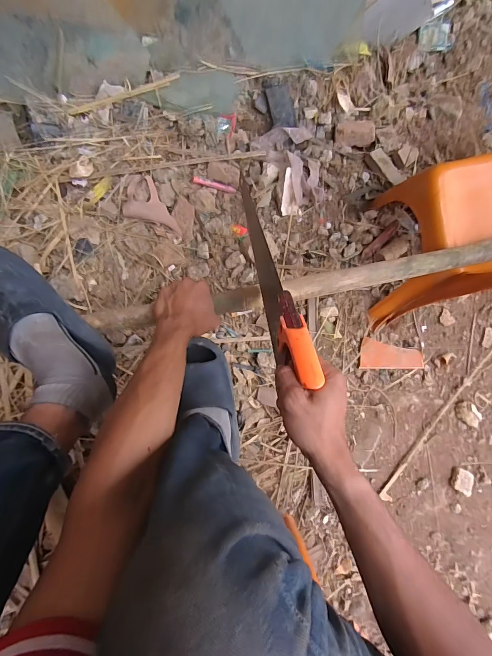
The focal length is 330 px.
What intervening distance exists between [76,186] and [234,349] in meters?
0.473

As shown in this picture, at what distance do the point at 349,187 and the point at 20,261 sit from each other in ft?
2.252

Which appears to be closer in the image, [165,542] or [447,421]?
[165,542]

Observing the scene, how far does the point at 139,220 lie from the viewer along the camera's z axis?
2.252 ft

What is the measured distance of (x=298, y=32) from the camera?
0.746 meters

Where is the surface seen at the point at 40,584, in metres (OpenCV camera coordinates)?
(-0.149, 0.185, 0.241)

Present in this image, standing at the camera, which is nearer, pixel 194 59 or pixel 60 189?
pixel 60 189

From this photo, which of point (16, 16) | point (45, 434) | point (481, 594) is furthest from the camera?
point (481, 594)

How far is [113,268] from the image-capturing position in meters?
0.672

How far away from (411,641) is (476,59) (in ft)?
4.034

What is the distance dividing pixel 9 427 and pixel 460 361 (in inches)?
34.49

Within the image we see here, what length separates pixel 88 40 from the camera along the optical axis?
0.701 metres

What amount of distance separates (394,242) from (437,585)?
26.20 inches

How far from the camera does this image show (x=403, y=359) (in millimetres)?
772

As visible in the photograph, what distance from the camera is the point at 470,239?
0.640 m

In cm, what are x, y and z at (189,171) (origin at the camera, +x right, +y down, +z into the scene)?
(-12.3, -34.0, 72.4)

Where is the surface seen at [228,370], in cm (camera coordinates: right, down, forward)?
(-3.5, 8.5, 66.6)

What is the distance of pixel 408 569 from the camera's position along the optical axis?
31.8 centimetres

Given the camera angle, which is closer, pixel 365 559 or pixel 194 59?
pixel 365 559

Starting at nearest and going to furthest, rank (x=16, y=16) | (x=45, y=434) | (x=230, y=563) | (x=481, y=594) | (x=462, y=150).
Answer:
(x=230, y=563)
(x=45, y=434)
(x=16, y=16)
(x=481, y=594)
(x=462, y=150)

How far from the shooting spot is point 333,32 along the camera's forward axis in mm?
748

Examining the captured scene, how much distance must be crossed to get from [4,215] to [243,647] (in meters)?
0.767

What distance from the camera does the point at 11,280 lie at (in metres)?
0.465
